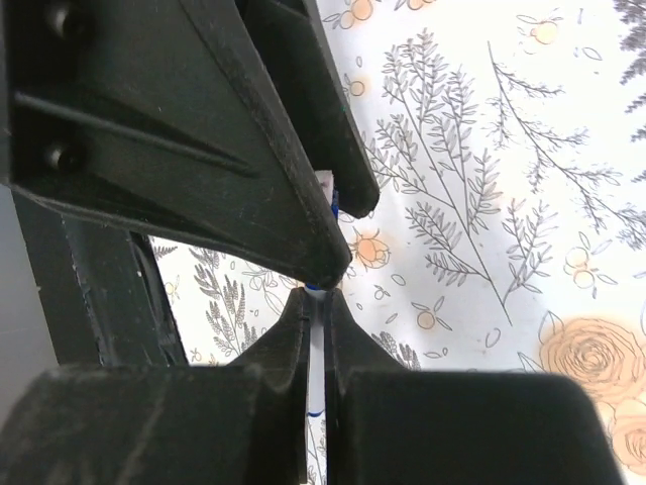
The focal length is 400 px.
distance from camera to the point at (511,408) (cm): 3.3
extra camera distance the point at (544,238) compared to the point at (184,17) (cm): 11.1
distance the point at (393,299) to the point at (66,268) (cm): 27.1
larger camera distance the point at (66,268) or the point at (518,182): point at (66,268)
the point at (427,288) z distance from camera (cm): 20.9
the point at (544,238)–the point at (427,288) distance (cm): 6.0
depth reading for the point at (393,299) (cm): 21.7
